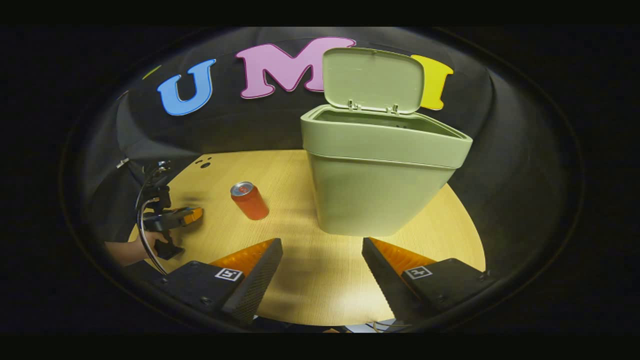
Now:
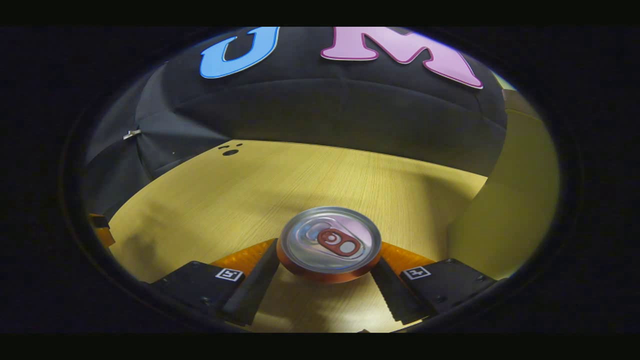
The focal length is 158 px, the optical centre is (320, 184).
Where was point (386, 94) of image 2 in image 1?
[288, 113]
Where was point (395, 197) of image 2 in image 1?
[299, 176]
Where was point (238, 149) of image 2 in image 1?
[209, 162]
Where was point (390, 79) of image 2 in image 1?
[287, 103]
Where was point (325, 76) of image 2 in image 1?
[249, 110]
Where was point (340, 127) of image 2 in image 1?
[268, 137]
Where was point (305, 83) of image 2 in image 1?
[239, 115]
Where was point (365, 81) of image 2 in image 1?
[272, 108]
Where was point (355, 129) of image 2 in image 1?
[277, 137]
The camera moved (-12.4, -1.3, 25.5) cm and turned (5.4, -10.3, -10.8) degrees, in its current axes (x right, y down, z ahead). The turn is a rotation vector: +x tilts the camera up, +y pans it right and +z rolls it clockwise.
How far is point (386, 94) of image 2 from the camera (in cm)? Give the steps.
In image 1: (288, 113)
Lens distortion: too large to triangulate
Depth ≈ 28.4 cm
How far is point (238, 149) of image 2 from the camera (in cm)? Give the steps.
In image 1: (209, 162)
Lens distortion: too large to triangulate
Depth ≈ 52.5 cm
